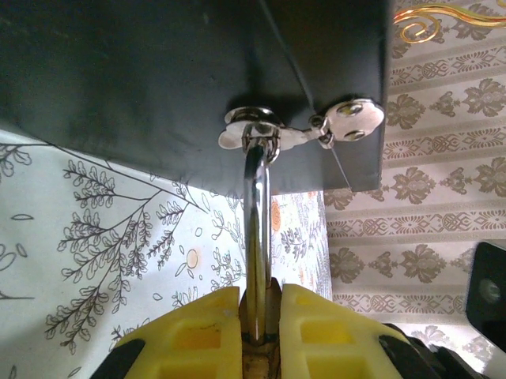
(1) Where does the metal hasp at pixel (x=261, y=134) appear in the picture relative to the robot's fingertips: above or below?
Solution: Above.
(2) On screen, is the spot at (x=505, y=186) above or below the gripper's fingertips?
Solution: Above.
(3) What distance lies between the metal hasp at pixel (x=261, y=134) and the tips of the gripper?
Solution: 5.3 centimetres.
